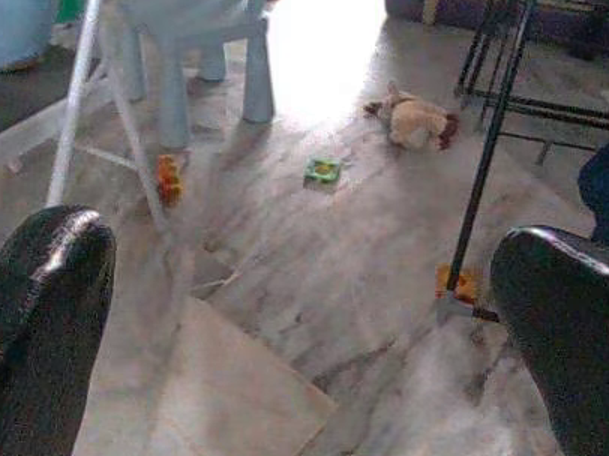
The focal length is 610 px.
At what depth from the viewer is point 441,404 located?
956 mm

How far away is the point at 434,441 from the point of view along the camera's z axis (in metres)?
0.910

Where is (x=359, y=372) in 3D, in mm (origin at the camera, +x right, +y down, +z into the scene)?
(85, 227, 980)

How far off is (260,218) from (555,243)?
1140mm

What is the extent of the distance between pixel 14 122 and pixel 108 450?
1.541 ft

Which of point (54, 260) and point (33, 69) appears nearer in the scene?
point (54, 260)

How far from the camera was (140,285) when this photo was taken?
42.07 inches

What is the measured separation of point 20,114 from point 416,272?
72.6 cm

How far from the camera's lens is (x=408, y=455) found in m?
0.893

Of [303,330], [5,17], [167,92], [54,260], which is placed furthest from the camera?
[167,92]

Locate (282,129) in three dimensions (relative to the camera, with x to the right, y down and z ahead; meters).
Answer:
(-0.053, -0.237, 1.461)

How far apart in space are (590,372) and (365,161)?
4.345 feet

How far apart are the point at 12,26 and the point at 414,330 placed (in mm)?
782

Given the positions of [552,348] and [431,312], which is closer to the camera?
[552,348]

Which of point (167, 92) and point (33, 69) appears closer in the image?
point (33, 69)

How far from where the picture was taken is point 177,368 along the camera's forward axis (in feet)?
3.144

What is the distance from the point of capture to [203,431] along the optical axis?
891 millimetres

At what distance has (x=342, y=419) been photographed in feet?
3.019

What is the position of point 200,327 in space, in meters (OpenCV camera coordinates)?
(-0.173, 0.164, 1.016)

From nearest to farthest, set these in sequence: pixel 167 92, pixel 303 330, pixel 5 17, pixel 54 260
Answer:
pixel 54 260 → pixel 5 17 → pixel 303 330 → pixel 167 92

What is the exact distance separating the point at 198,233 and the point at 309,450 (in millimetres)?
476

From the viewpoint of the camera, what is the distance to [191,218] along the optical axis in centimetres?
120.7

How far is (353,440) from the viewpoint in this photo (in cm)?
89.9
